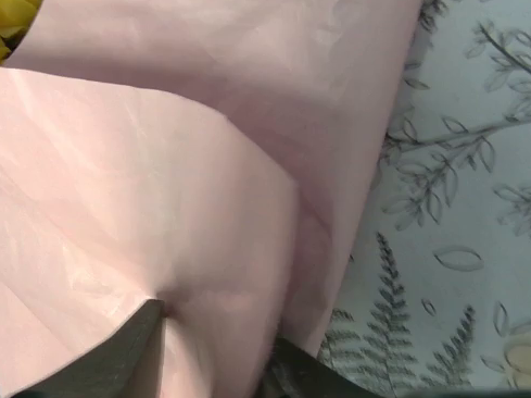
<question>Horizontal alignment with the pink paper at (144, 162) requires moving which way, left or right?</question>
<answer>left</answer>
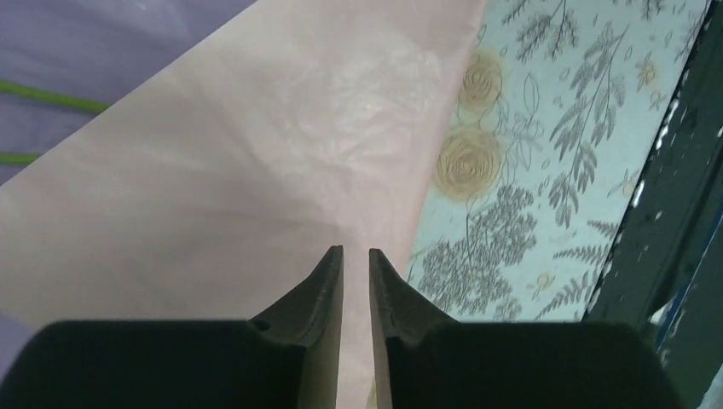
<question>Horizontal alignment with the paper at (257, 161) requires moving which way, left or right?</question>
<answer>left</answer>
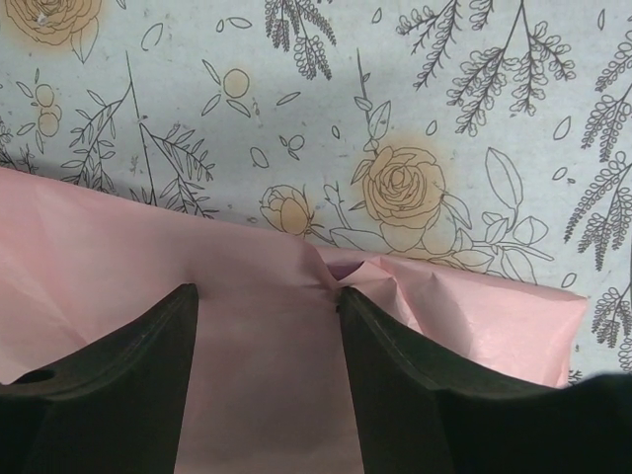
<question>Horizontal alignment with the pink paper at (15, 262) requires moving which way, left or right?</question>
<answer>left</answer>
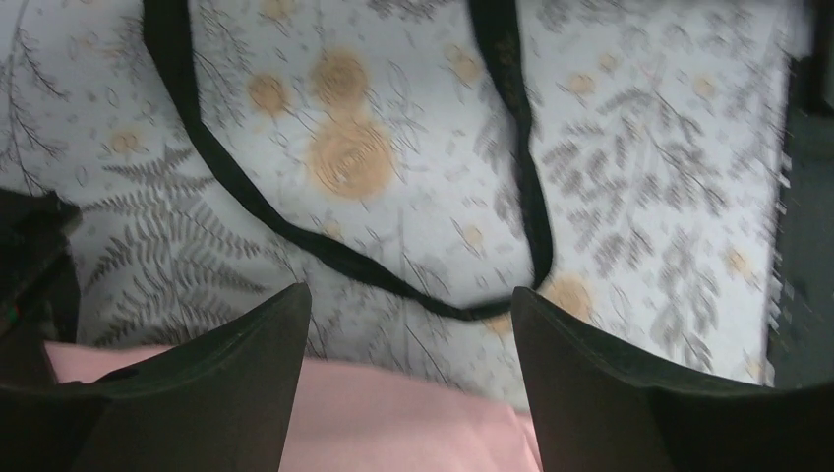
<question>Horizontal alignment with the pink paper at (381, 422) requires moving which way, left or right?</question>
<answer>left</answer>
